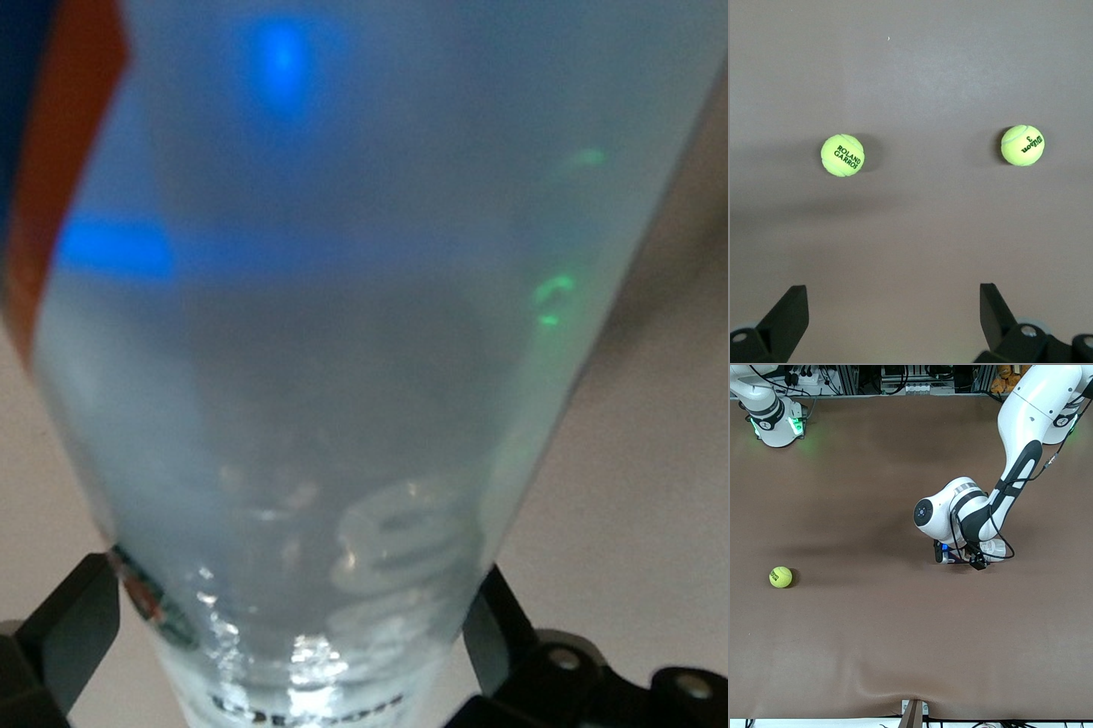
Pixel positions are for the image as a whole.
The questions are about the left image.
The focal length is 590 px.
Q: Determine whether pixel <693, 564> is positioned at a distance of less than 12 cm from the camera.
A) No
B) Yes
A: A
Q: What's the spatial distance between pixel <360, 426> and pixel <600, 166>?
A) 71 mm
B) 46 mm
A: A
